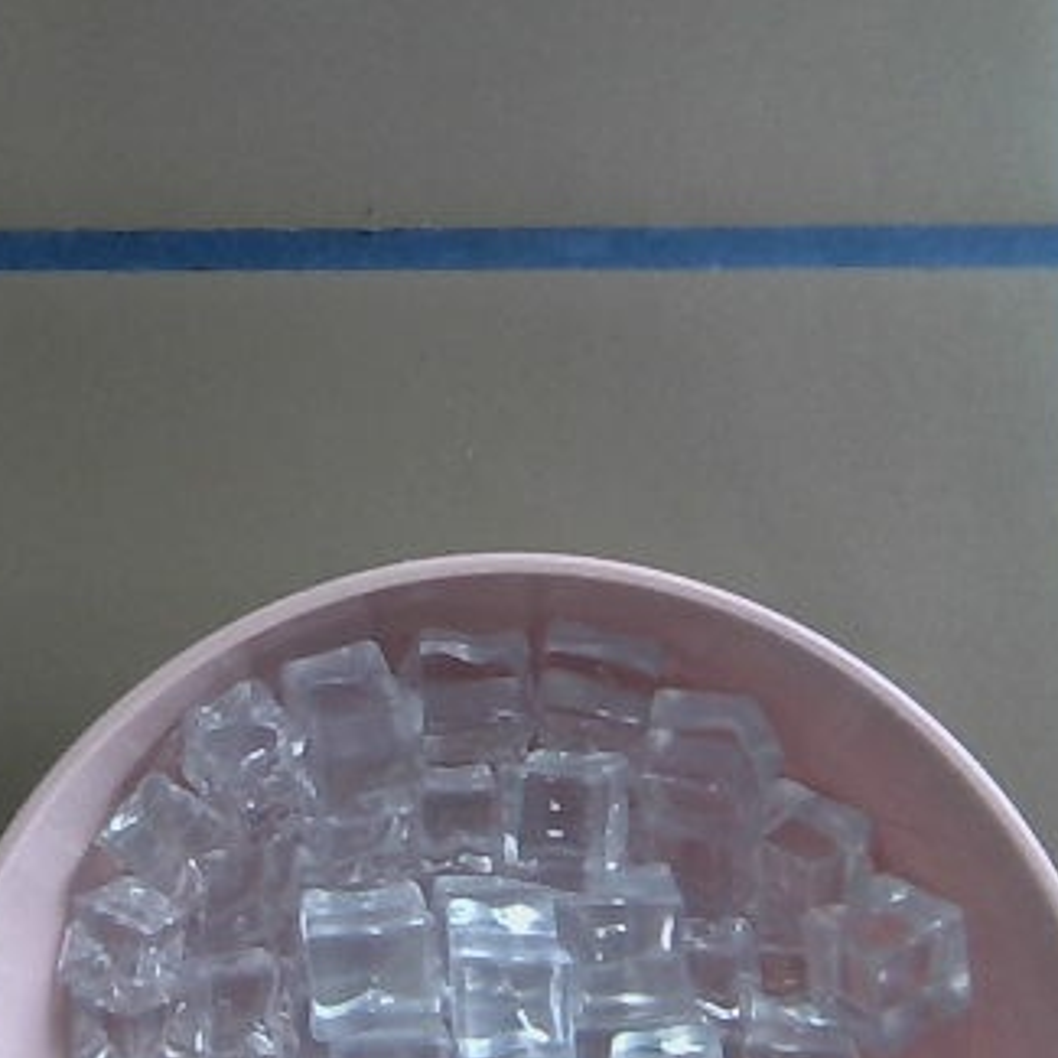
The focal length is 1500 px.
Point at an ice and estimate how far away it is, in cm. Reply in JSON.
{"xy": [890, 945], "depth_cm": 28.6}
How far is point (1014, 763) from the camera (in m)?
0.347
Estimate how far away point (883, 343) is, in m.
0.352
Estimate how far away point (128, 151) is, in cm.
35.9
